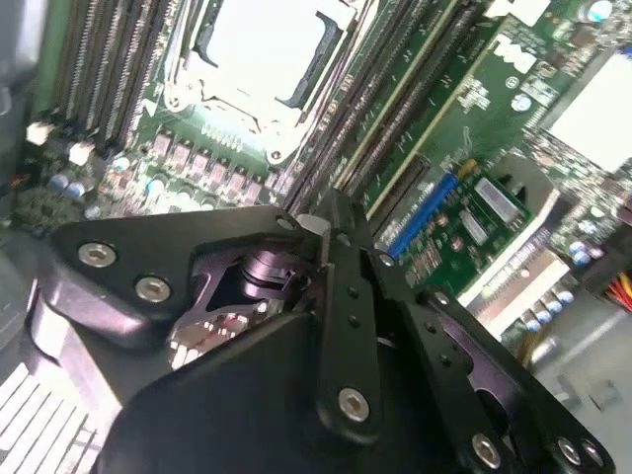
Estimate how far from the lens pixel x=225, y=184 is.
21.3 centimeters
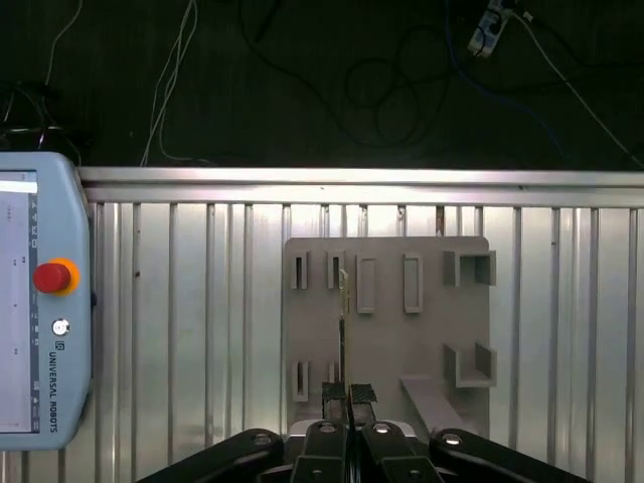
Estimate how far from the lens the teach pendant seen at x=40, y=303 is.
38.8 centimeters
